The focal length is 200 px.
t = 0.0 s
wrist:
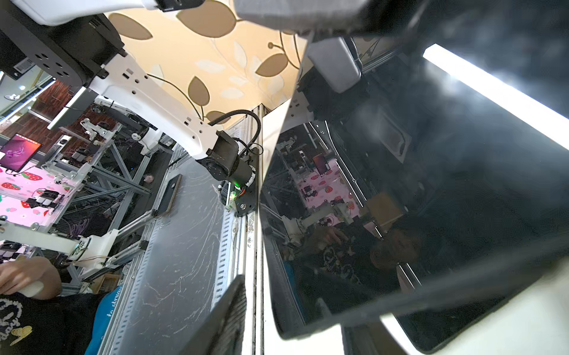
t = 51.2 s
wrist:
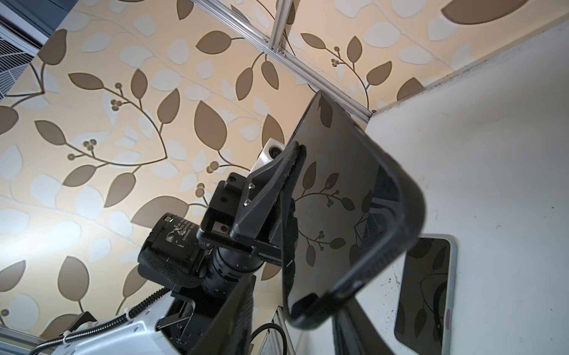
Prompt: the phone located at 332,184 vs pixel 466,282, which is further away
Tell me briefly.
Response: Looks like pixel 466,282.

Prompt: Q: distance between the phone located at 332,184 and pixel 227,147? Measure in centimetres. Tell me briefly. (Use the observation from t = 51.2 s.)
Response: About 62.6 cm.

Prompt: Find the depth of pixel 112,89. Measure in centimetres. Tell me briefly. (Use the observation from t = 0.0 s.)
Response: Around 29.2 cm.

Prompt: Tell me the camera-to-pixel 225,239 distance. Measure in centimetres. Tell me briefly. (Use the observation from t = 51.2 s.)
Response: Somewhere near 17.8 cm.

